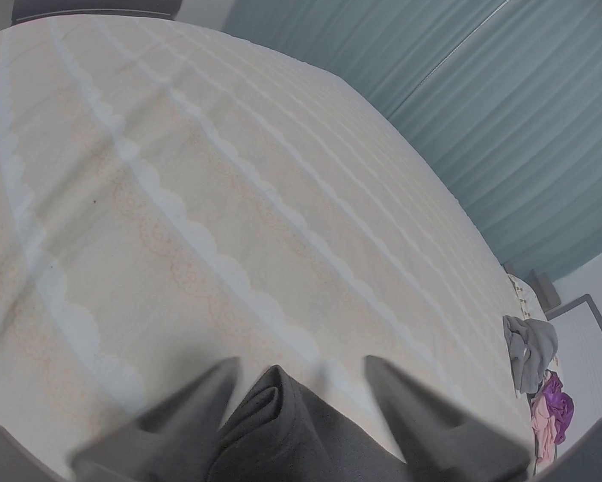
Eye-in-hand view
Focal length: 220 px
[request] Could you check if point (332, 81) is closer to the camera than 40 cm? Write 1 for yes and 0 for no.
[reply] 0
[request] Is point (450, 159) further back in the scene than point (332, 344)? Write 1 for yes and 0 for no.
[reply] 1
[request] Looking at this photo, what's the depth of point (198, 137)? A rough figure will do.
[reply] About 17 cm from the camera.
